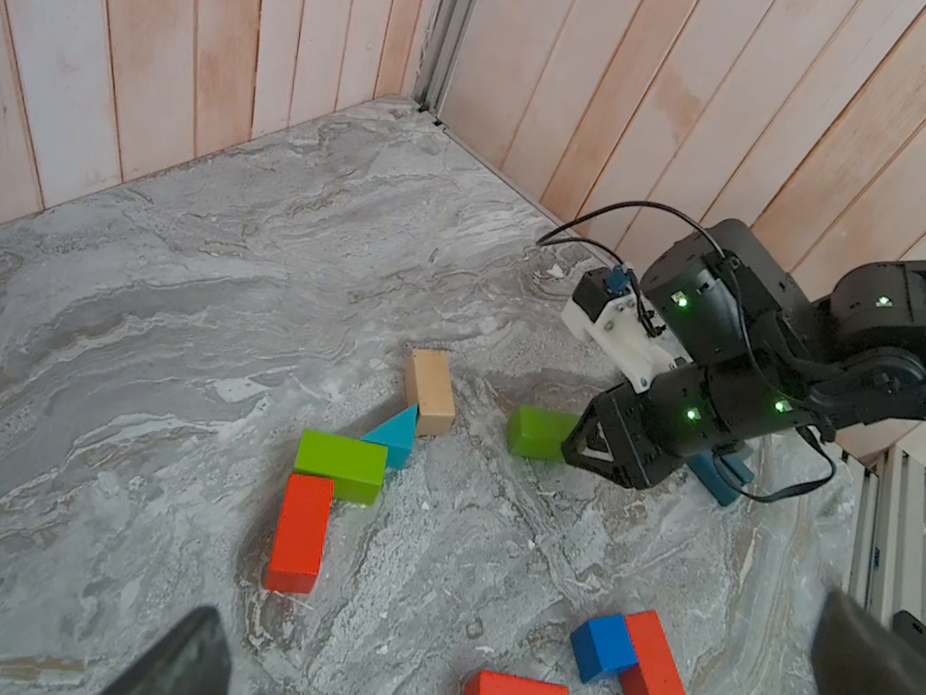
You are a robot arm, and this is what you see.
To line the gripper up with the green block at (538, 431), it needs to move 0.015 metres right.
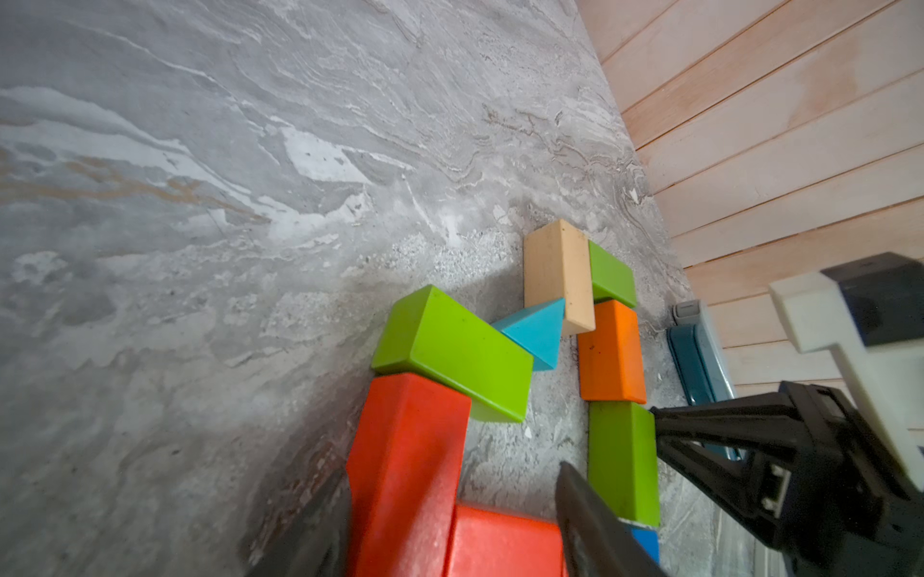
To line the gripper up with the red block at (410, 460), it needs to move 0.013 metres left.
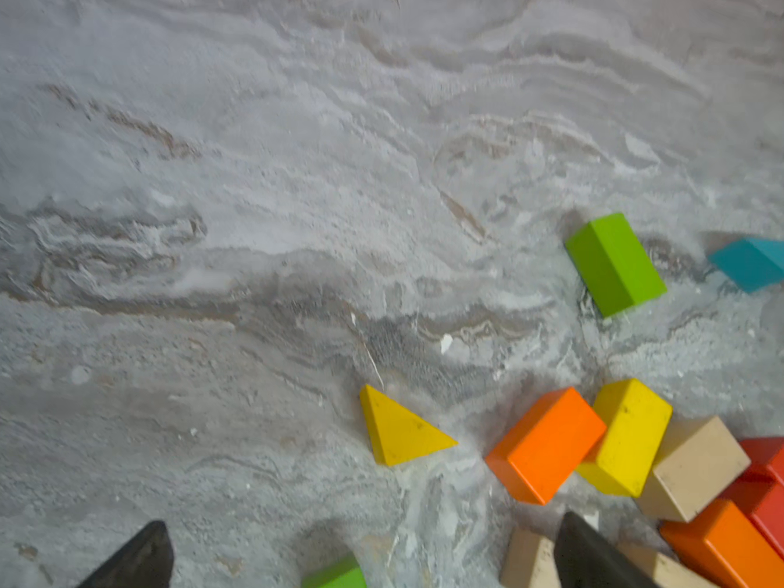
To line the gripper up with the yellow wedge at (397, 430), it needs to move 0.018 metres right.
